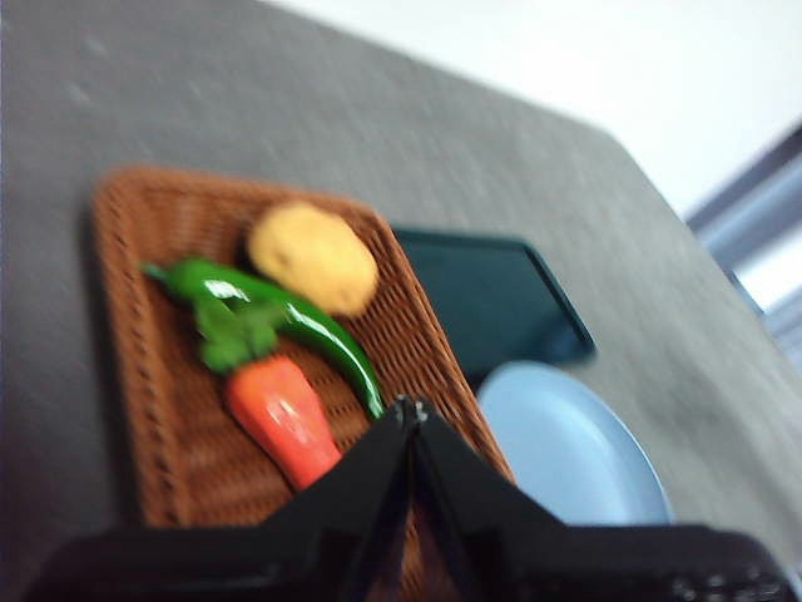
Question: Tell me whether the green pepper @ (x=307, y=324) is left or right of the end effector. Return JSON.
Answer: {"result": "left"}

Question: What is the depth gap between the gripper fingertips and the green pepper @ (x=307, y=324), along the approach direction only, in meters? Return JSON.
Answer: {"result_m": 0.207}

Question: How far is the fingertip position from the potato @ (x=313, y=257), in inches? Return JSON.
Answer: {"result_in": 9.0}

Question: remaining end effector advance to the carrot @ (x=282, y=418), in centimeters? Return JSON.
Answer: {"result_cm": 13.8}

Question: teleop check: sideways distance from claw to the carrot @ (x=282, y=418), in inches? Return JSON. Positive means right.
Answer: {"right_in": -2.6}

